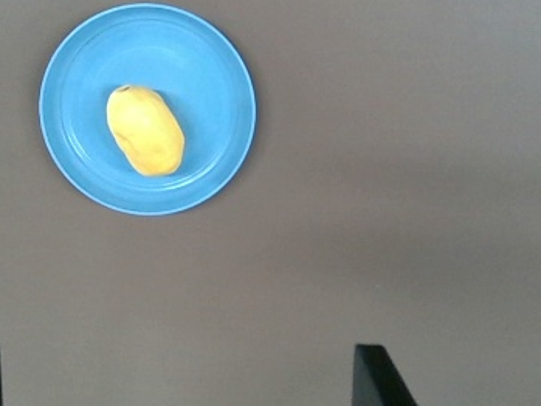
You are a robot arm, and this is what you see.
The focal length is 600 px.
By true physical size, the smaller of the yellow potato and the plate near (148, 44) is the yellow potato.
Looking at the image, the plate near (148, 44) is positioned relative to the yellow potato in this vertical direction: up.
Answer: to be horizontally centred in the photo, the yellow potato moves right.
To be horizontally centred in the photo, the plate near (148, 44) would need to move right.
